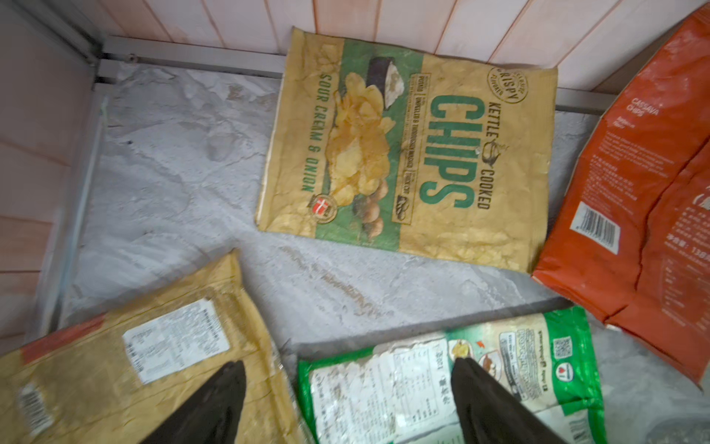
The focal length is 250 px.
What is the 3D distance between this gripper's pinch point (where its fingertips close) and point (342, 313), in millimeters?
165

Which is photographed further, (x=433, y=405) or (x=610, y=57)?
(x=610, y=57)

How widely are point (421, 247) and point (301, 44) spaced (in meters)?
0.246

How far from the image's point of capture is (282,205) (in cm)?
26.0

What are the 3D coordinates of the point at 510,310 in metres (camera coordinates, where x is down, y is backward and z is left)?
(0.082, -0.259, -0.169)

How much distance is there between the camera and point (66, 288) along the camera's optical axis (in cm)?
25.7

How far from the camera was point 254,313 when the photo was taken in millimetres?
231

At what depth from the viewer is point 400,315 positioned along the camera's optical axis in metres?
0.256

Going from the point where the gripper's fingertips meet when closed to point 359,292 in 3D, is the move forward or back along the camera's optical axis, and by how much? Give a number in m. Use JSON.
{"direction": "forward", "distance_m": 0.164}

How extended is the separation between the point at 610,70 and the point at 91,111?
1.906 ft

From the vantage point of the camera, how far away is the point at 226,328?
0.228 m

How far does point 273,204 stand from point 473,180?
0.210m

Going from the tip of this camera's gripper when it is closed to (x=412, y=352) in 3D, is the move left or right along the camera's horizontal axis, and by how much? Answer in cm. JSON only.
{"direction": "right", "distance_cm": 6.1}

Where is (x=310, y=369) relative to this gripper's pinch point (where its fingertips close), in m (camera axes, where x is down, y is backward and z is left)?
(0.076, -0.140, 0.037)

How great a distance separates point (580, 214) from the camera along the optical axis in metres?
0.250

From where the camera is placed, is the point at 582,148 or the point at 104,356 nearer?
the point at 104,356

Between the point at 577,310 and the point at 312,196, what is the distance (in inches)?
11.45

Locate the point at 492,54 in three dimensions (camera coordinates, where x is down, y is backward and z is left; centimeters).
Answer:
(-17.5, -26.9, -15.5)

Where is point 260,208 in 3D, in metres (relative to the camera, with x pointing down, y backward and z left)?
(-0.017, -0.261, 0.093)

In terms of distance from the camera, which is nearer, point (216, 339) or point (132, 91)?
point (216, 339)

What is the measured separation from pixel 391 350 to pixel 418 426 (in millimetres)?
68

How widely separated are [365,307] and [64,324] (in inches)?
12.16

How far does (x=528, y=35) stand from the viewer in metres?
0.245

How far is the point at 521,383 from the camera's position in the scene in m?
0.247

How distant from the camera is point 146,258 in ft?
0.857
